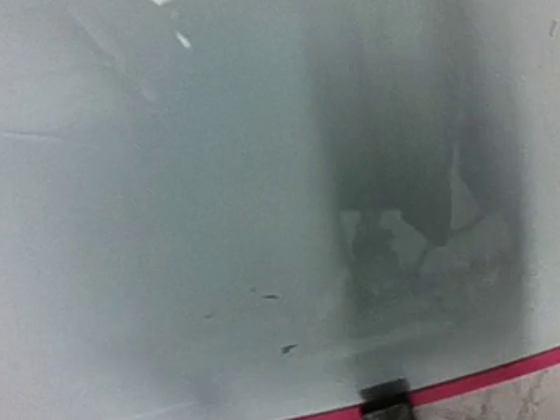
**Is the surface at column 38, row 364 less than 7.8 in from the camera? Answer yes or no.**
yes

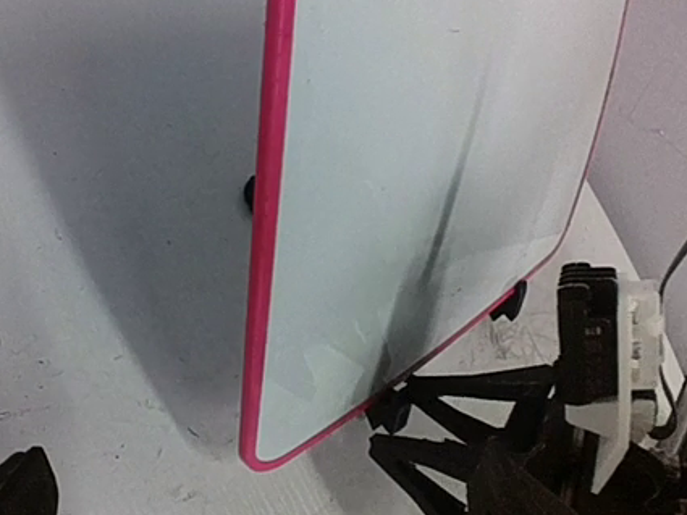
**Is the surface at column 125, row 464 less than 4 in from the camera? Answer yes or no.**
no

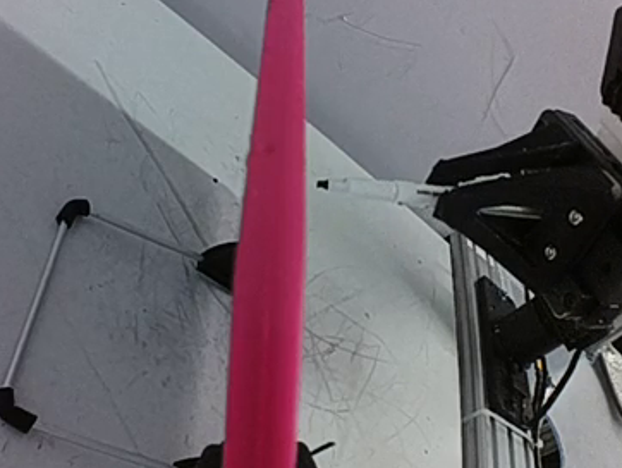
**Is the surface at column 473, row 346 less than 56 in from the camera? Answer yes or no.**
yes

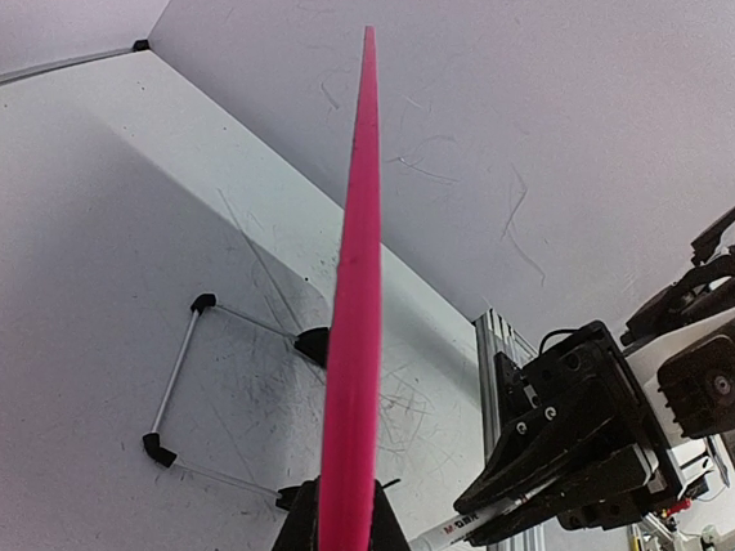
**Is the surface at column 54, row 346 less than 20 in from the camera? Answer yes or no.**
yes

